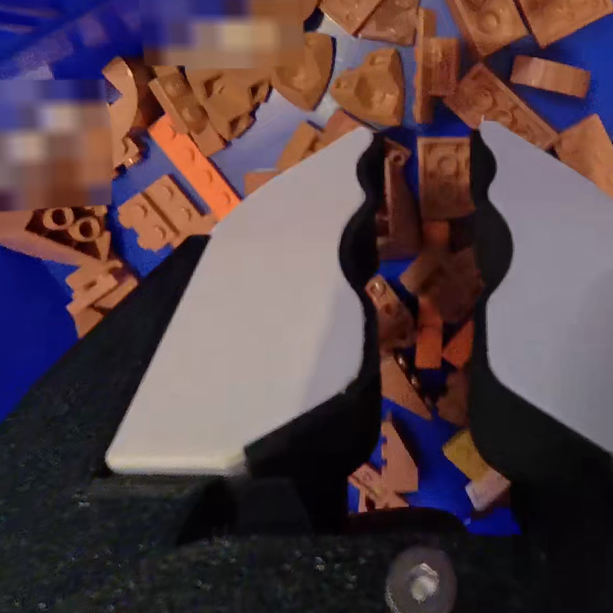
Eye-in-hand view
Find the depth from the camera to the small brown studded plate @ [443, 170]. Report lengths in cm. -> It's 16.7 cm away.
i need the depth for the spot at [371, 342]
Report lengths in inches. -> I'd say 3.1 in.
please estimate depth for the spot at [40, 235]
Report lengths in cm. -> Estimated at 18.0 cm.
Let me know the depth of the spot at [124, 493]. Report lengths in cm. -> 7.1 cm.
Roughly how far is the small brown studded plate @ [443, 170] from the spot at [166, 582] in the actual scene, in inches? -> Just about 5.3 in.
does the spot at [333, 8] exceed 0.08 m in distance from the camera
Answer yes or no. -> Yes
